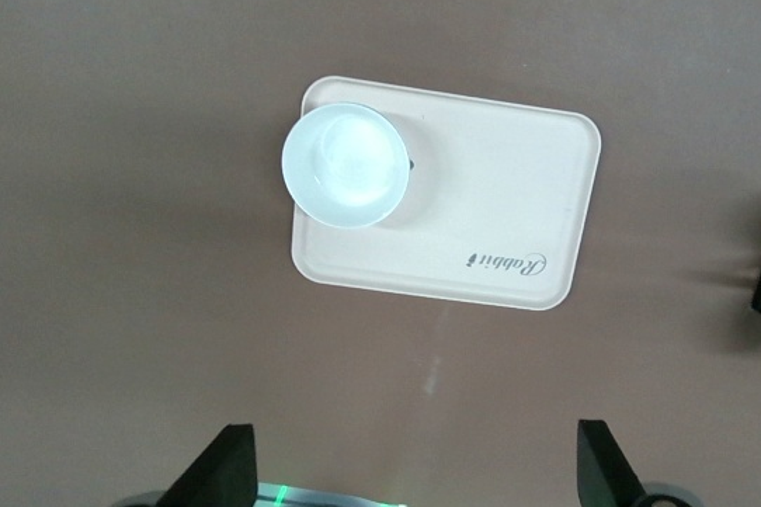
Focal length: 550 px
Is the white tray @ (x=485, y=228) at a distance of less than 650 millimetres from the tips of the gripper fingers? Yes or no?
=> Yes
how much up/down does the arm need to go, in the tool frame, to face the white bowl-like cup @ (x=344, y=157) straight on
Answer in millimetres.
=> 97 up
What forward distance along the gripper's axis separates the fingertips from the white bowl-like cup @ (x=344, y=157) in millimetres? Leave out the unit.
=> 394
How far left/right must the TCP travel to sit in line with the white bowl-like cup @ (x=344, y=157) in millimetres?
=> 100 to the left
